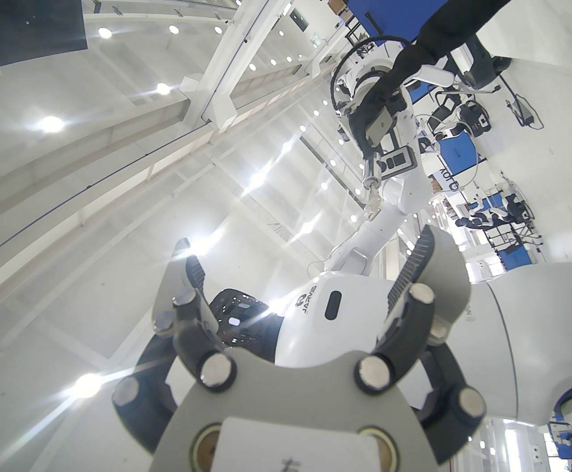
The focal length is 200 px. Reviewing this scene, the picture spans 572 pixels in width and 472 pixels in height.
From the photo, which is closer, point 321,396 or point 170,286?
point 321,396

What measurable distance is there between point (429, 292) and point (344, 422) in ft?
0.157

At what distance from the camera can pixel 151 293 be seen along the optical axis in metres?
2.244

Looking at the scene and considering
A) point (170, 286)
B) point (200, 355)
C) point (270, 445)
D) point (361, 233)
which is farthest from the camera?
point (361, 233)

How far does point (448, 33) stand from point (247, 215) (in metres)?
3.289

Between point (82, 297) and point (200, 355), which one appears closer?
point (200, 355)

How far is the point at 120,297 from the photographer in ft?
6.863

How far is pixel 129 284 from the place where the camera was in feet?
7.106

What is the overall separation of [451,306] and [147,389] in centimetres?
10.6

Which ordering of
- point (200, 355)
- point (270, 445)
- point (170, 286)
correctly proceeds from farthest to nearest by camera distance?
point (170, 286), point (200, 355), point (270, 445)

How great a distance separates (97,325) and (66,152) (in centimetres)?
175.9

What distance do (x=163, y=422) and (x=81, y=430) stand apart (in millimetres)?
2921

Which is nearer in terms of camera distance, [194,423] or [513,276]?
[194,423]

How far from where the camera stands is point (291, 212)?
3908mm

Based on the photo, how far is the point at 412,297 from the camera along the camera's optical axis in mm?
71

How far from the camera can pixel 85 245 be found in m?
2.078

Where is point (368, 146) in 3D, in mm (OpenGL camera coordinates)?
(76, 85, -229)

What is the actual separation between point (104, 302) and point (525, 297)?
117.21 inches

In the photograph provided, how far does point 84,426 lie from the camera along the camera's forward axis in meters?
1.638

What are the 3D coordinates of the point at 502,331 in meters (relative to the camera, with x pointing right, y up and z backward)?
(0.281, -0.157, -0.281)

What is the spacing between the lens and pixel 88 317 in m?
1.915

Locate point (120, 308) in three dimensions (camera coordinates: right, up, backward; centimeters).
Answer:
(-188.6, -90.8, -206.9)

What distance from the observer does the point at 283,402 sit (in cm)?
5.1
